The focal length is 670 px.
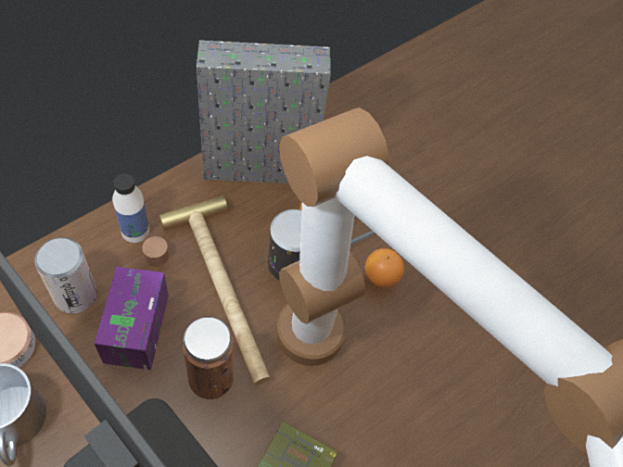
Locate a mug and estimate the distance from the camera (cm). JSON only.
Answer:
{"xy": [0, 405], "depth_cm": 92.1}

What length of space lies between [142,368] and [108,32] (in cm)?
175.2

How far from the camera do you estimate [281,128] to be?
1052 millimetres

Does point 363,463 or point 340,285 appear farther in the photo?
point 363,463

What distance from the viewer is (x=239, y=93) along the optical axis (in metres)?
0.98

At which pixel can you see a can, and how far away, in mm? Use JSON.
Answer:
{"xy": [66, 274], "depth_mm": 911}

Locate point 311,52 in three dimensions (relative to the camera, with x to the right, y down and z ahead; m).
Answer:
(-0.001, -0.261, 0.974)

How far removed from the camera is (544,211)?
1.20m

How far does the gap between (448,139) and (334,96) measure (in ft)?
0.75

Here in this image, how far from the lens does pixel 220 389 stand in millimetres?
930

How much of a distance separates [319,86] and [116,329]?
0.45 meters

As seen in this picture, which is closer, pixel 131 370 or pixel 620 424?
pixel 620 424

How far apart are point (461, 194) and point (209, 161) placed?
0.44 meters

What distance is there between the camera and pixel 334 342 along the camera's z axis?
3.244 feet

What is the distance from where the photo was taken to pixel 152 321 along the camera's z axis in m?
0.93

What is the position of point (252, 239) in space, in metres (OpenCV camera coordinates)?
(-0.097, 0.010, 1.109)

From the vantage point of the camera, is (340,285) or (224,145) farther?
(224,145)

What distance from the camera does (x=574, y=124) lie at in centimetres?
131.2

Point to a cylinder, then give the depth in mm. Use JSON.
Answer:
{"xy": [155, 251], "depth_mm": 1046}

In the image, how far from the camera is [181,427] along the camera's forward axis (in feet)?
3.04
